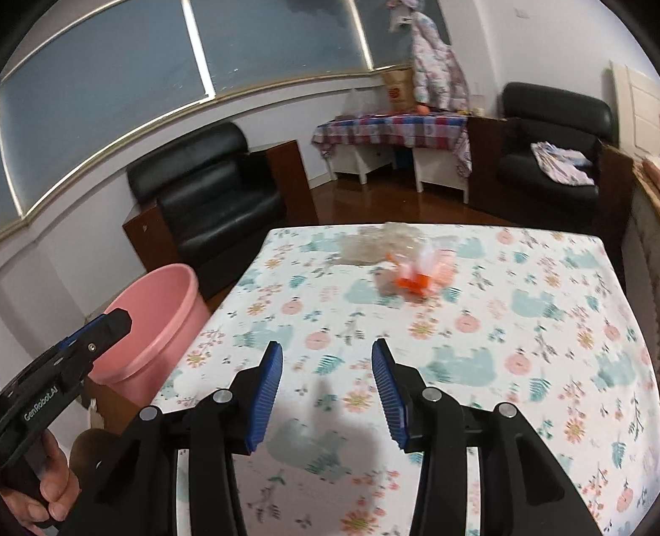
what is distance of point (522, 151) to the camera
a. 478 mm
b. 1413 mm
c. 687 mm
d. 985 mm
d.
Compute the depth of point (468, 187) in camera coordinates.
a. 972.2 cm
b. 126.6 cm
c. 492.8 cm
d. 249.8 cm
b.
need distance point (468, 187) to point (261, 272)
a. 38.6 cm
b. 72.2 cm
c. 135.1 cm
c.
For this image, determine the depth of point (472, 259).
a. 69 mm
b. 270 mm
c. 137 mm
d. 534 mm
b.
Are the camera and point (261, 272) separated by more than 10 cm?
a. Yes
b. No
a.
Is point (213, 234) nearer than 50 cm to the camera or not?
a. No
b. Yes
a.
